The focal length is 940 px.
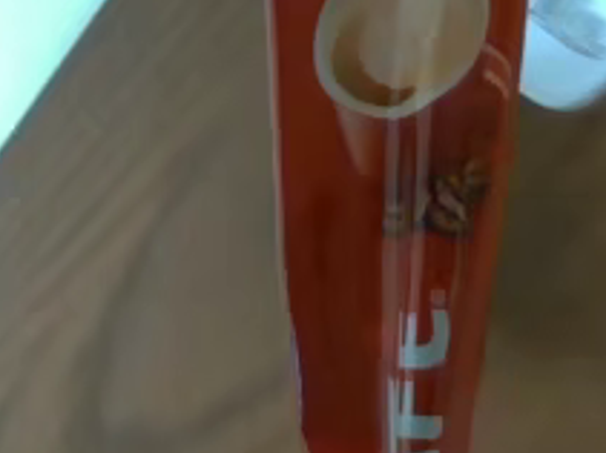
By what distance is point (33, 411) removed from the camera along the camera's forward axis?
12.01 inches

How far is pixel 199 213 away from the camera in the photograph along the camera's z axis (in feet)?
0.903

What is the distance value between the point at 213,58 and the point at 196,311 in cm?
7.4

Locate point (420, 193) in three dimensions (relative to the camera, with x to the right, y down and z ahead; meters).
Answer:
(0.010, -0.003, 0.076)

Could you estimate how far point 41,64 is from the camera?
31.3 cm

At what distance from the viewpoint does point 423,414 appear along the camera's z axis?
0.075 meters

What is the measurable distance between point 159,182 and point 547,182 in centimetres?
12.2

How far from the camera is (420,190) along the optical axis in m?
0.076

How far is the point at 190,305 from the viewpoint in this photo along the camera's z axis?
0.273 m

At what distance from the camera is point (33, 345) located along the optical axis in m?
0.309

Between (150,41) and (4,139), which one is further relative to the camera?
(4,139)

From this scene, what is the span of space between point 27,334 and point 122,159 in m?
0.067

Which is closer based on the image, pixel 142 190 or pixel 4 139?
pixel 142 190

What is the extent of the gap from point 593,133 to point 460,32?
0.146m

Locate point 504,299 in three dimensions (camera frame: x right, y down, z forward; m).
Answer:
(0.048, 0.017, 0.218)

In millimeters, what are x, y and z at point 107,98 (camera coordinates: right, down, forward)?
(-60, -40, 302)

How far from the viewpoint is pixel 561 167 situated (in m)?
0.214

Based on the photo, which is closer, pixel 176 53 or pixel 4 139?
pixel 176 53

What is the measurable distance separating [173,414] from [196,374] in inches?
0.56

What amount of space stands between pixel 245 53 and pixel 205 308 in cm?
7.4

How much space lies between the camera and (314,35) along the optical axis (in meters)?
0.079
